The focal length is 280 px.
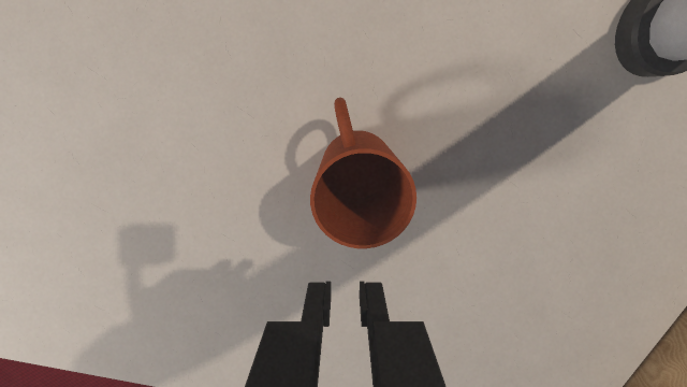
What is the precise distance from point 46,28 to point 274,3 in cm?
22.8

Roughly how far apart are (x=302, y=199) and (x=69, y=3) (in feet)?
0.963

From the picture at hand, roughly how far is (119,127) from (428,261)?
1.285 feet

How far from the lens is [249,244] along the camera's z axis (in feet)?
1.168

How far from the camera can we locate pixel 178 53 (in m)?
0.286

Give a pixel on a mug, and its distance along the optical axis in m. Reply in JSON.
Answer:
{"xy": [361, 188], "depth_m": 0.327}

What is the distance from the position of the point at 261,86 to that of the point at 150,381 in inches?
18.48

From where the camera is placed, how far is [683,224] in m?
0.343

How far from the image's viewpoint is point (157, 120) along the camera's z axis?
1.010 feet

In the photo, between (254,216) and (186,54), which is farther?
(254,216)

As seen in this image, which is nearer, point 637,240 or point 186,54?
point 186,54

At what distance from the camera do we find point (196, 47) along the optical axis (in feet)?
0.934

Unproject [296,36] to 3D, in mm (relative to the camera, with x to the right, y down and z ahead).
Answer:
(-46, -156, 281)

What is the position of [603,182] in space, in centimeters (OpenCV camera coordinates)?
(30.0, -1.3, 32.7)

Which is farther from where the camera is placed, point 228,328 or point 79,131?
point 228,328

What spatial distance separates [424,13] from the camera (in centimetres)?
27.4

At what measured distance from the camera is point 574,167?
0.321m

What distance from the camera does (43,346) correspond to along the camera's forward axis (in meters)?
0.412
